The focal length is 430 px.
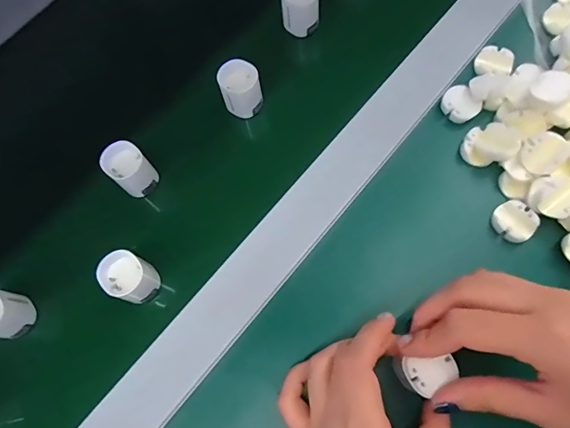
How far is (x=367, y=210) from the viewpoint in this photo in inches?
12.71

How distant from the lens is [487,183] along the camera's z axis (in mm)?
308

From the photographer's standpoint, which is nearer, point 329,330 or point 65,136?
point 329,330

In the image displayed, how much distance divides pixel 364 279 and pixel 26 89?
1.950 ft

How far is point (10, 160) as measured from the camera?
62.6 cm

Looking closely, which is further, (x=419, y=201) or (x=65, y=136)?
(x=65, y=136)

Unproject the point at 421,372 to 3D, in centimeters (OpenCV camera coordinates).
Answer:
(7.5, 8.7, 23.5)

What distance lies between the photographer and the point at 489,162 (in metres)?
0.303

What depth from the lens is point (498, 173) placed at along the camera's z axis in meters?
0.306

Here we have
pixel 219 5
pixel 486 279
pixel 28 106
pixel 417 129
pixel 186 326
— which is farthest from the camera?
pixel 219 5

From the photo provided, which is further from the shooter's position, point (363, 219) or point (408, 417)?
point (363, 219)

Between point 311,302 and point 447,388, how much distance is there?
11.5 cm

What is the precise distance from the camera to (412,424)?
244mm

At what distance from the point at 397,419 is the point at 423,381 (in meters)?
0.031

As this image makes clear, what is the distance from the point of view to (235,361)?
28.7 cm

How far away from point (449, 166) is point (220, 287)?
0.189 meters

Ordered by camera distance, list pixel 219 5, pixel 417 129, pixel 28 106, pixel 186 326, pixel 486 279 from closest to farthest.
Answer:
1. pixel 486 279
2. pixel 186 326
3. pixel 417 129
4. pixel 28 106
5. pixel 219 5

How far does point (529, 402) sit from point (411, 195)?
153 mm

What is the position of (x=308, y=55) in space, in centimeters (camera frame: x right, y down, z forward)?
(2.2, -14.7, 39.9)

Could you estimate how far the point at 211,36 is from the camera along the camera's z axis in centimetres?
117.4

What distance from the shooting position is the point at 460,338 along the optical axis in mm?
208

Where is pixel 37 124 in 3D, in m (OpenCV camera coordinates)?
(-0.379, -0.138, 0.653)

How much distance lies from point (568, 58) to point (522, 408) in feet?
0.801
